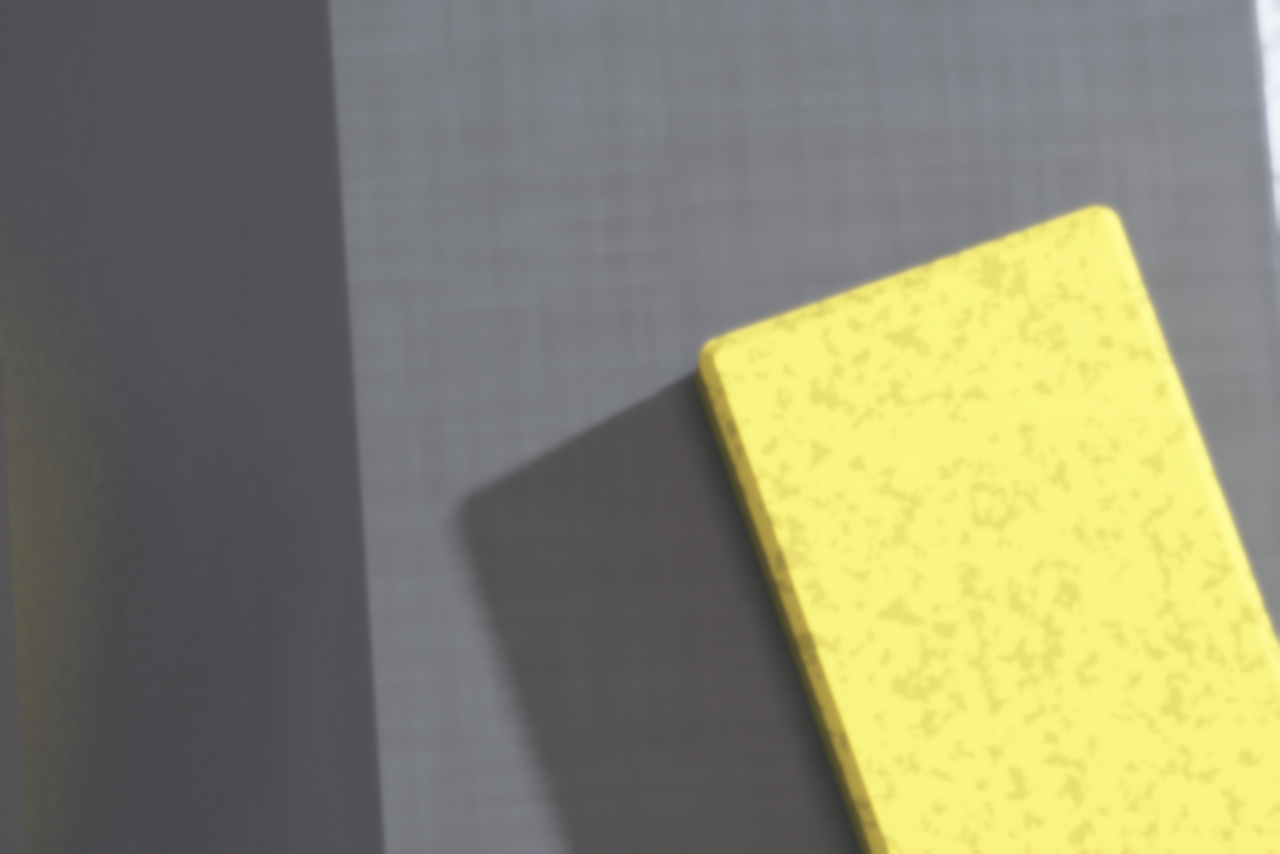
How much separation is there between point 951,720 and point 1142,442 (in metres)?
0.044

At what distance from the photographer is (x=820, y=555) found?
27.0 cm

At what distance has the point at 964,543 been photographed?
27.0 centimetres

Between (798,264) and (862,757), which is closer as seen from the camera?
(862,757)

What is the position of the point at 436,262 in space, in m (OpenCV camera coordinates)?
(-0.029, -0.024, 0.303)

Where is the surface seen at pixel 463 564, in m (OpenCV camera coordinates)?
(-0.025, 0.020, 0.299)

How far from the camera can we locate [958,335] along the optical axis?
0.272 meters

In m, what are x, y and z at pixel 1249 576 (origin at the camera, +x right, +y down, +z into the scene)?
(0.079, 0.019, 0.271)

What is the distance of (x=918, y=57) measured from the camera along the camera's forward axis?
1.002 feet

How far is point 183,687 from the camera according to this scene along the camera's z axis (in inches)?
6.89

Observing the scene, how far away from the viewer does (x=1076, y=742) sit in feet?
0.878

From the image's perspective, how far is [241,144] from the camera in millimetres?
223

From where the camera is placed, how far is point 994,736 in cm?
26.8

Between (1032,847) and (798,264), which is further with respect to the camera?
(798,264)

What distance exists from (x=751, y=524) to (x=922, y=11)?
8.2 cm

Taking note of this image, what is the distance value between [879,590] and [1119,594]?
0.031m

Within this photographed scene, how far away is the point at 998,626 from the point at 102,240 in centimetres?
14.5

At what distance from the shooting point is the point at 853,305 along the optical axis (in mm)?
272

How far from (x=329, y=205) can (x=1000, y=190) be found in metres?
0.096

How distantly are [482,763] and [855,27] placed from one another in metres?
0.119
